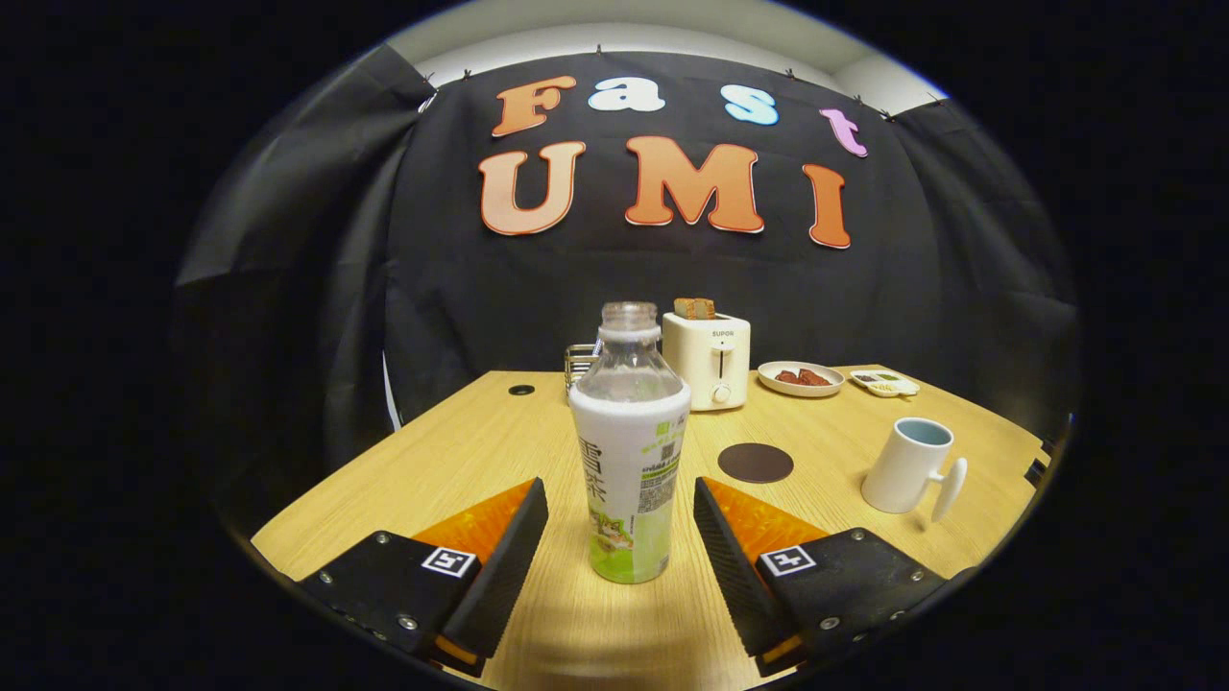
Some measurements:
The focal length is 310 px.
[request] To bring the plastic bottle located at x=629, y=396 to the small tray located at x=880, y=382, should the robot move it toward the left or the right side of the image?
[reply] right
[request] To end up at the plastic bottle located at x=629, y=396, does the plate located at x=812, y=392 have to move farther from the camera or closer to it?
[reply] closer
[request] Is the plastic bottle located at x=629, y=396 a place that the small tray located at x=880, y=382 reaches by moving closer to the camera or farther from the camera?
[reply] closer
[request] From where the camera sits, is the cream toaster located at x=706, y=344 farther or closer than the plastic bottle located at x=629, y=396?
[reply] farther
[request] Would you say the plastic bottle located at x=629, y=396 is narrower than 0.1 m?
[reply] Yep
